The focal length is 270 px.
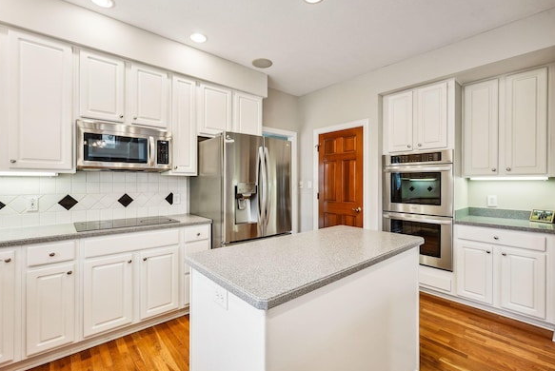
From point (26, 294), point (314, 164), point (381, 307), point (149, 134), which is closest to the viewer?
point (381, 307)

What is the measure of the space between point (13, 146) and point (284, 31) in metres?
2.38

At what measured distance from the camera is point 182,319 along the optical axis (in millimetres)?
2517

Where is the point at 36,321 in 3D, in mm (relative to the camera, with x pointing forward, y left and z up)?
(1773, 1669, -939)

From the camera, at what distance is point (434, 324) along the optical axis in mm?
2464

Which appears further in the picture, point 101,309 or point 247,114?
point 247,114

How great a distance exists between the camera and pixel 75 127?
2.08 m

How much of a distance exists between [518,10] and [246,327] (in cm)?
315

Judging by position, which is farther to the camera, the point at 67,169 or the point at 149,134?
the point at 149,134

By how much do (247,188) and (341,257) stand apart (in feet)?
4.98

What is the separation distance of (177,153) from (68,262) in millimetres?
1288

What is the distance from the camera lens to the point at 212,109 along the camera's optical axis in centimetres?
292

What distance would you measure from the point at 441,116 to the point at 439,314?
204cm

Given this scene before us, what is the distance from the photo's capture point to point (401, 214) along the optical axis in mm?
3270

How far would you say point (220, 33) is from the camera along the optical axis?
250cm

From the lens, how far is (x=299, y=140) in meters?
4.36

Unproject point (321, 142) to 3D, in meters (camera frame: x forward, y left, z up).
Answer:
(4.06, -0.66, 0.66)

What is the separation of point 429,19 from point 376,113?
116 centimetres

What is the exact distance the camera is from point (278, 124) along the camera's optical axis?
409 cm

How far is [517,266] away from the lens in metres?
2.49

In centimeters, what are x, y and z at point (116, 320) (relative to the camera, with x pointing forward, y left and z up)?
(210, 131, -109)

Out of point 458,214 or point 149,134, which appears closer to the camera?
point 149,134

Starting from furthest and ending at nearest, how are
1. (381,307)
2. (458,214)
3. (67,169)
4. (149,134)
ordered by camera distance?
(458,214) → (149,134) → (67,169) → (381,307)
